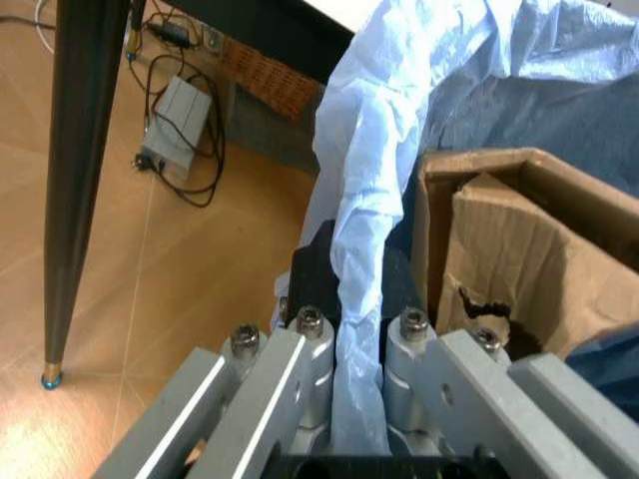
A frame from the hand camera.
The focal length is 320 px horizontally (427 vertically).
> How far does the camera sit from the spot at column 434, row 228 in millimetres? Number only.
161
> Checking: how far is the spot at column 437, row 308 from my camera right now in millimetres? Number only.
171
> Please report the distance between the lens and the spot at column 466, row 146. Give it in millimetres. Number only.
166
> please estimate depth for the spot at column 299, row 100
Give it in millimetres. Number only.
1090
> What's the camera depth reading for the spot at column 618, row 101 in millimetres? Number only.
147
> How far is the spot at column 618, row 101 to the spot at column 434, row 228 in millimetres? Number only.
91
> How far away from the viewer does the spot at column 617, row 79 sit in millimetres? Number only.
143
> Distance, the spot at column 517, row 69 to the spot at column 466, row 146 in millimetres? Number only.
36
